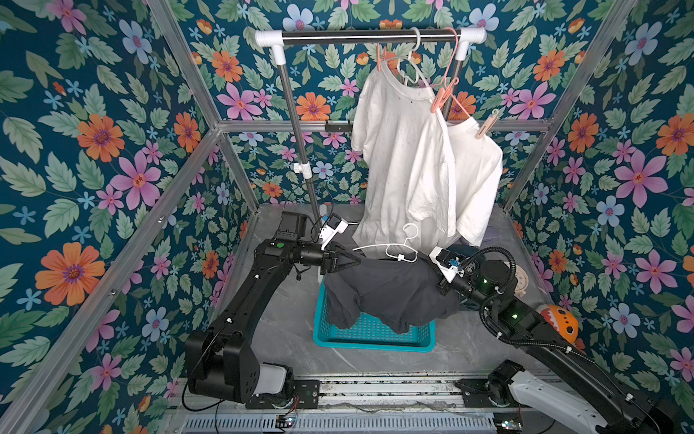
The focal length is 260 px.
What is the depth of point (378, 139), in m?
0.802
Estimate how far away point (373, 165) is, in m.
0.896
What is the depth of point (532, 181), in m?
1.094
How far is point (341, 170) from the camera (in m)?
1.124
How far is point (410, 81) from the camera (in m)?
0.610
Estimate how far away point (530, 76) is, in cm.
83.8
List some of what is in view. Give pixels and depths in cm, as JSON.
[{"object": "pink wire hanger", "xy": [451, 85], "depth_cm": 53.6}, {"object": "beige right clothespin", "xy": [492, 119], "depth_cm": 56.8}, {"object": "white steel clothes rack", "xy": [302, 170], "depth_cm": 77.8}]
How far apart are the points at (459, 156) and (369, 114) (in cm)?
30.8
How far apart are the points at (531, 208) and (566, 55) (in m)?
0.540
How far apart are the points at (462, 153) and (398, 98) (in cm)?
20.9
